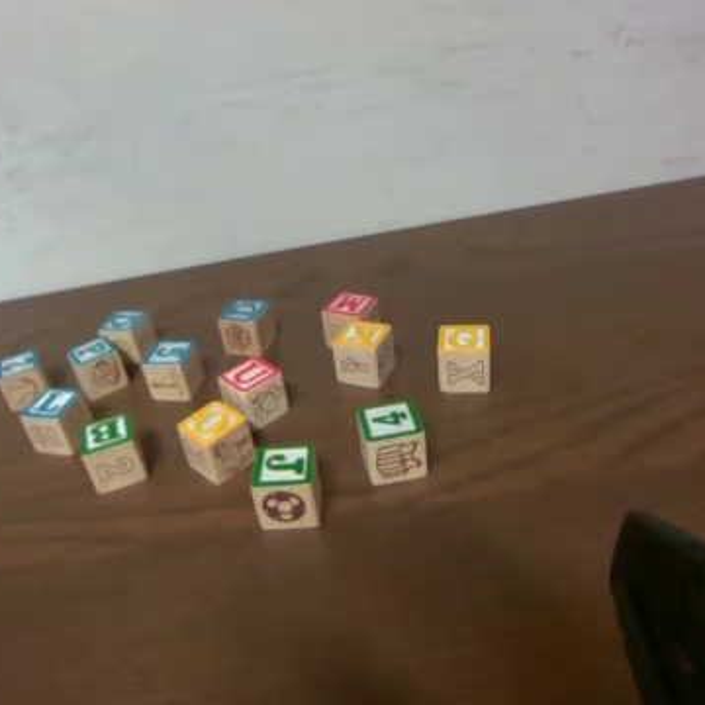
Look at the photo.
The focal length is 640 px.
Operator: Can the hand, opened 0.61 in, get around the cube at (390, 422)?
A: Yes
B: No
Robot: B
